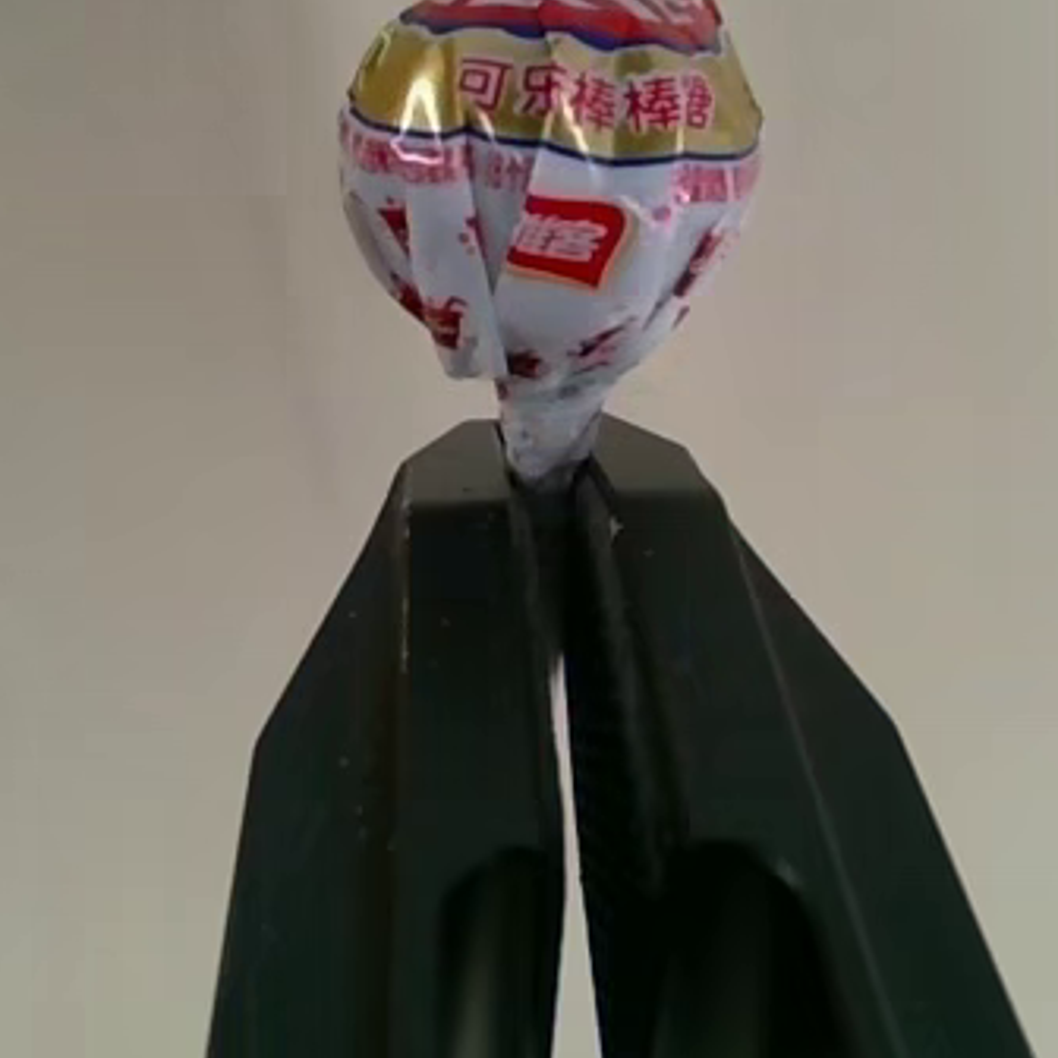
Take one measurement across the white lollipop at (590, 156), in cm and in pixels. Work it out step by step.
Real span: about 2.7 cm
Opposite edges: (396, 302), (734, 49)
Span in pixels = sqrt((734 - 396)^2 + (302 - 49)^2) = 422 px
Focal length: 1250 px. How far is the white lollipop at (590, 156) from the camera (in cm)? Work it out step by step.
Depth = focal length * real span / span in pixels = 1250 * 2.7 / 422 = 8.0 cm
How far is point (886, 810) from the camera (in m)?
0.06
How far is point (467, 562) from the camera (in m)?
0.07
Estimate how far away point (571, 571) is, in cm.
8.3
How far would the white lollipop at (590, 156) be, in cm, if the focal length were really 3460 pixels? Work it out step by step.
Depth = focal length * real span / span in pixels = 3460 * 2.7 / 422 = 22.1 cm
